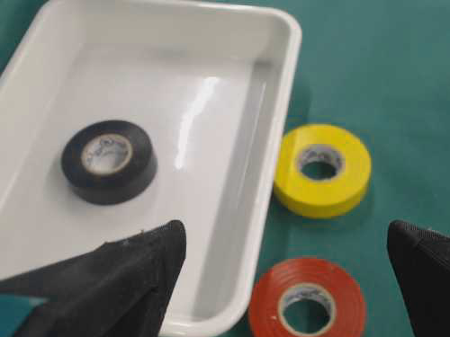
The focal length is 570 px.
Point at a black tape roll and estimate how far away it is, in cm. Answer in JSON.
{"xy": [109, 159], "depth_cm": 42.1}
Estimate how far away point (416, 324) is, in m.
0.143
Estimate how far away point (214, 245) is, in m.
0.405
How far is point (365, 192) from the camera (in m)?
0.428
